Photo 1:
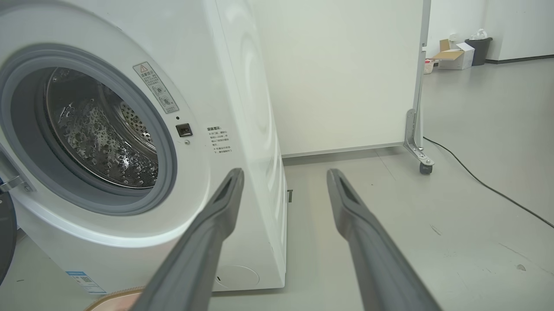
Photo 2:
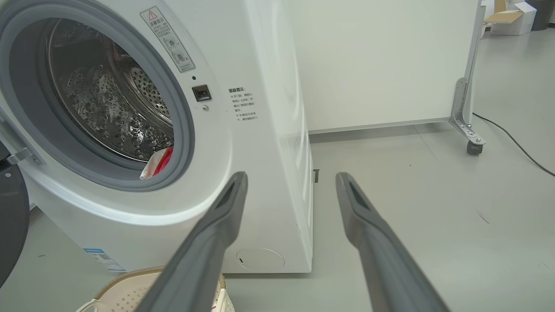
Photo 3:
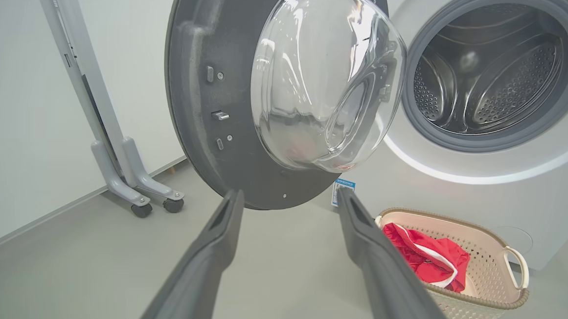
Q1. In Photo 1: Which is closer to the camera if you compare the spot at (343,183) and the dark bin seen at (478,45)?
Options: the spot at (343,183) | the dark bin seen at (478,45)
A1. the spot at (343,183)

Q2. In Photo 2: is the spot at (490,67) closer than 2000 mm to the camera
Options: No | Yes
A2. Yes

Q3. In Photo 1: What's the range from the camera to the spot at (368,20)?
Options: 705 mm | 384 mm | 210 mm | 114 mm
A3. 705 mm

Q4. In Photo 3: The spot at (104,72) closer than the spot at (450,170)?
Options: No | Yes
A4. No

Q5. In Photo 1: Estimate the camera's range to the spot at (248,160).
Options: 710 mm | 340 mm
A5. 340 mm

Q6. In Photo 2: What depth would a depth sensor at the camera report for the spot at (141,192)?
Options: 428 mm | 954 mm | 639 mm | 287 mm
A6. 428 mm

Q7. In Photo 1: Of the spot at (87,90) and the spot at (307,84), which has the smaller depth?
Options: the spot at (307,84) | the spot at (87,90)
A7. the spot at (87,90)

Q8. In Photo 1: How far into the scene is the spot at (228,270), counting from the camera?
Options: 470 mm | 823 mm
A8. 470 mm

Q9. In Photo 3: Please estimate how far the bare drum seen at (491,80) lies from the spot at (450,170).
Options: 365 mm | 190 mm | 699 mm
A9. 365 mm

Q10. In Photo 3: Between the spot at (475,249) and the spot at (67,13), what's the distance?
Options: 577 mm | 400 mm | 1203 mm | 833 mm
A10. 1203 mm

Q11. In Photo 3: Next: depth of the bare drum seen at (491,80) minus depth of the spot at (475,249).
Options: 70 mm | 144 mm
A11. 144 mm

